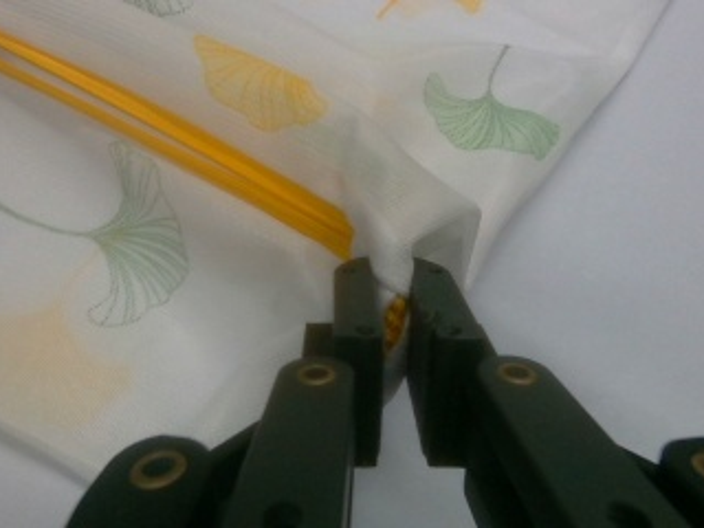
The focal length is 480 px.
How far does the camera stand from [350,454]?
6.1 cm

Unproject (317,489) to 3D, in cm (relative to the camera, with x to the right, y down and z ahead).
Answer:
(-0.4, 2.4, 5.1)

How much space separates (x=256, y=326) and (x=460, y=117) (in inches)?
4.49

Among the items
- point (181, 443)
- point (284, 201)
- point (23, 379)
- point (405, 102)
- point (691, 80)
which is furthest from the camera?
point (691, 80)

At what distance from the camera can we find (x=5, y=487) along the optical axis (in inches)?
4.47

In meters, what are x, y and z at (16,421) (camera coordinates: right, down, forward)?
(-0.086, 0.040, 0.120)

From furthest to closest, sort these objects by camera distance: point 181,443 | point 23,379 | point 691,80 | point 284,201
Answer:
point 691,80 > point 284,201 > point 23,379 > point 181,443

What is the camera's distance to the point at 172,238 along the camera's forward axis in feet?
0.495

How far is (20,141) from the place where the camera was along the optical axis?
0.165 metres

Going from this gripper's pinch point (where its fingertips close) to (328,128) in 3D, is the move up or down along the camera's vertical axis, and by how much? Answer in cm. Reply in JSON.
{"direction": "up", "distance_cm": 5.2}

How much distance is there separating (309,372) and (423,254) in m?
0.064

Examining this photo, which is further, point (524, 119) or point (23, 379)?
point (524, 119)

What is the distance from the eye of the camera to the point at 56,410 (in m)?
0.123

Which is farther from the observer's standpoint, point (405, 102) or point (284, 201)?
point (405, 102)

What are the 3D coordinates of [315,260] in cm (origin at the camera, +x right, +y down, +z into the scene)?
(-1.1, -0.1, 14.9)

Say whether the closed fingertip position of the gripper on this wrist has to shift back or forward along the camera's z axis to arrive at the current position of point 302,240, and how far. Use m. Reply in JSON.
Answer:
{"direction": "forward", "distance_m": 0.040}

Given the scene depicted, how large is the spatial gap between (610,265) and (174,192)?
15.6 cm

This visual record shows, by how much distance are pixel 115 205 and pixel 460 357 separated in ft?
0.428

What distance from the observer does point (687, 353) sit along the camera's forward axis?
0.535 feet

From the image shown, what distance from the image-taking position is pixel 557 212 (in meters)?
0.181

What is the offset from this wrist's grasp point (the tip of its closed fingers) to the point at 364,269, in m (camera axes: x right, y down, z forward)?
(-0.004, -0.005, -0.002)

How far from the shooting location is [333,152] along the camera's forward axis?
0.159 m

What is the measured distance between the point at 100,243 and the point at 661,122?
234 mm

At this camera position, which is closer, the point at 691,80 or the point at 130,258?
the point at 130,258

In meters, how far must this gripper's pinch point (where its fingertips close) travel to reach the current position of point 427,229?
0.024

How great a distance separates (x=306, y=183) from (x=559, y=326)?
0.097 m

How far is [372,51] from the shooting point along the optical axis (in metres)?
0.203
